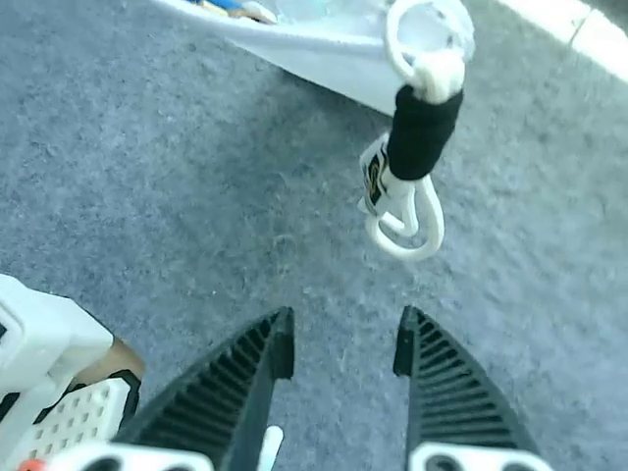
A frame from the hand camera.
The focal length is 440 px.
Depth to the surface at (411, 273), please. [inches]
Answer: ~10.9 in
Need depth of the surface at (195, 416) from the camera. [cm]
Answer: ~8.5 cm
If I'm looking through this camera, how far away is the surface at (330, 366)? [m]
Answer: ~0.265 m
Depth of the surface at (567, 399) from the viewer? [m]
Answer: ~0.250 m
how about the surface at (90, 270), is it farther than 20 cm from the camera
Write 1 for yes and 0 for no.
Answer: 1
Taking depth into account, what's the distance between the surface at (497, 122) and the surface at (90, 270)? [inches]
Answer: ~11.5 in
